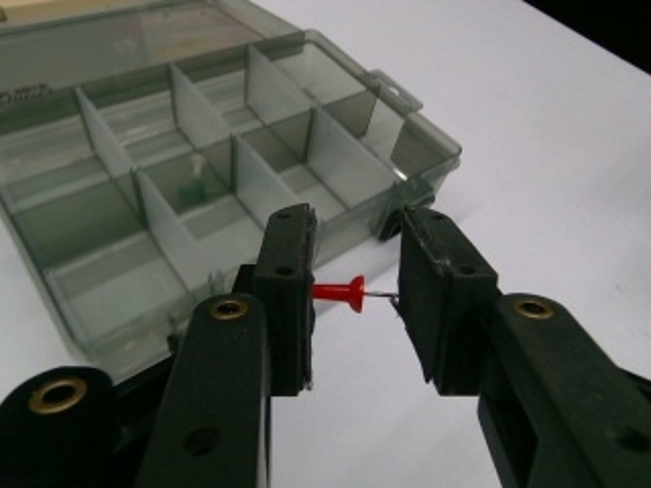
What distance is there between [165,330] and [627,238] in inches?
10.83

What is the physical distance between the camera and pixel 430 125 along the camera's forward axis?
0.788 ft

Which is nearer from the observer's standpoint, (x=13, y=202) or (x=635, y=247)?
(x=13, y=202)

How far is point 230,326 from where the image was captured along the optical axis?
0.063 metres

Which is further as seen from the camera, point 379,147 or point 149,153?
point 379,147

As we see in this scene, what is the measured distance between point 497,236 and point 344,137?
0.354ft

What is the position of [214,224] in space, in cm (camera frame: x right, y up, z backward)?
(-5.6, 1.0, -22.2)

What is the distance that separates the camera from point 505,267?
0.242 meters

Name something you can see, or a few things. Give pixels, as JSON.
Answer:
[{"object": "red pushpin", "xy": [342, 293]}]

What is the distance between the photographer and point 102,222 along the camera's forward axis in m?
0.193

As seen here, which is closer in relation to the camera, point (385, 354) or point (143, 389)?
point (143, 389)

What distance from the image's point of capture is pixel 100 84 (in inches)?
8.41

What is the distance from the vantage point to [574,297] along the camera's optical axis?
0.238 metres

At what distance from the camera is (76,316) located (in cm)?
18.1

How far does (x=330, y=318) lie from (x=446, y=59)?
26.3cm

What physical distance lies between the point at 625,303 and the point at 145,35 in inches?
13.47

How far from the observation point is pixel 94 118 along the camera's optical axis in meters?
0.200

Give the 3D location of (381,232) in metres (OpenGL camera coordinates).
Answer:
(0.029, 0.006, -0.228)
